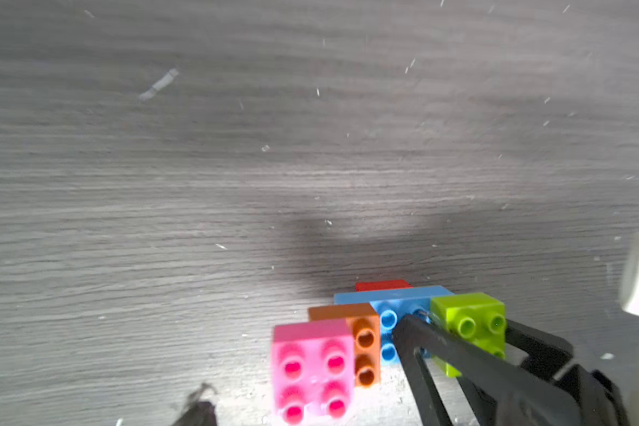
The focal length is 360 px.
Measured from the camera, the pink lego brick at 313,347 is 14.0 centimeters away.
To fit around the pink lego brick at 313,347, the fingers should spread 3.1 centimeters.
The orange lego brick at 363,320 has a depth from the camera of 16.1 centimeters.
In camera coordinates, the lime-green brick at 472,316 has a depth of 17.2 centimeters.
